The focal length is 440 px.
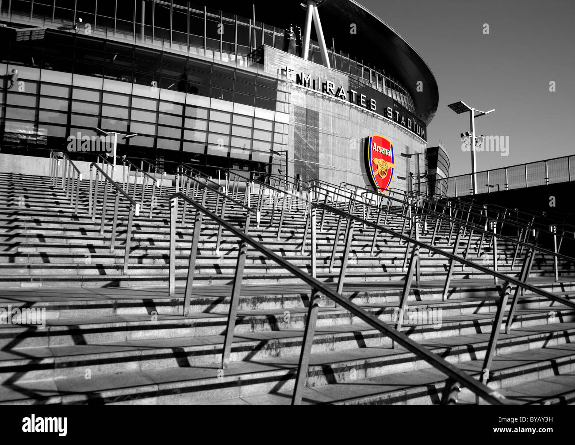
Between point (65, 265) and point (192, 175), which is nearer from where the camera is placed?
point (65, 265)

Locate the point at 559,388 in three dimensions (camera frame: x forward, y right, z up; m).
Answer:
(4.29, 2.64, -1.62)

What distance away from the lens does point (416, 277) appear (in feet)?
23.3

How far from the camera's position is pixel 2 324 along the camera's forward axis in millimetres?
3738

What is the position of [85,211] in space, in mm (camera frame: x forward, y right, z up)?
(9117, -4178, 233)

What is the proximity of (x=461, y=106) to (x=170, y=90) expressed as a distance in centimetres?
1592

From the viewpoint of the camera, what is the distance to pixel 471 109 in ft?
80.8

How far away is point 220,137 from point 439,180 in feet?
41.9

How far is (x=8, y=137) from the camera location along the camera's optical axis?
1922cm

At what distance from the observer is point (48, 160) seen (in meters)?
19.4

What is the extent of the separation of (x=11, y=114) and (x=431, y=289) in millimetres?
20035

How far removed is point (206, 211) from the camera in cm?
452

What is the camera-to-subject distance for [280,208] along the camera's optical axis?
45.3 ft

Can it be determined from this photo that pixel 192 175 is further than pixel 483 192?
No

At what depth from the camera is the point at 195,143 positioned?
904 inches

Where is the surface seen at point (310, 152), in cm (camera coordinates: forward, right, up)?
(2720, 143, 433)

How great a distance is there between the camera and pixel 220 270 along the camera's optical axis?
6.75m

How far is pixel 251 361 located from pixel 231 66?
22210 mm

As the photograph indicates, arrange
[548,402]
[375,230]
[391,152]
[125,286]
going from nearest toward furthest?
1. [548,402]
2. [125,286]
3. [375,230]
4. [391,152]

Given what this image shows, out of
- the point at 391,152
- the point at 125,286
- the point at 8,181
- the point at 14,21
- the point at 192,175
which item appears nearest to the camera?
the point at 125,286

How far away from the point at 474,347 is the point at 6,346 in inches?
179

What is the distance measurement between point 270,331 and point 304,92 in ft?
80.6
